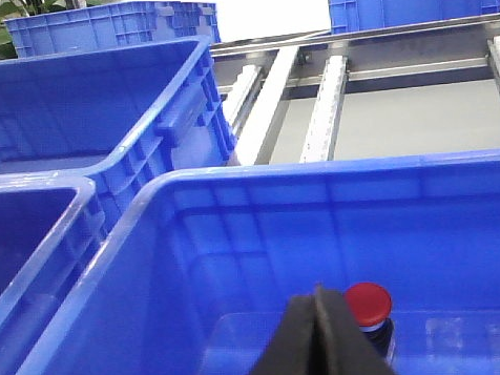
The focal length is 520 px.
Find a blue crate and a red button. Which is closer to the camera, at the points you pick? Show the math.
Blue crate: pixel (127, 23), depth ~ 145.9 cm
Red button: pixel (368, 299), depth ~ 38.5 cm
Comparison: 38.5 < 145.9
Closer to the camera: red button
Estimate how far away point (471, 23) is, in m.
0.974
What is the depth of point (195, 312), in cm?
45.7
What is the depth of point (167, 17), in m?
1.594
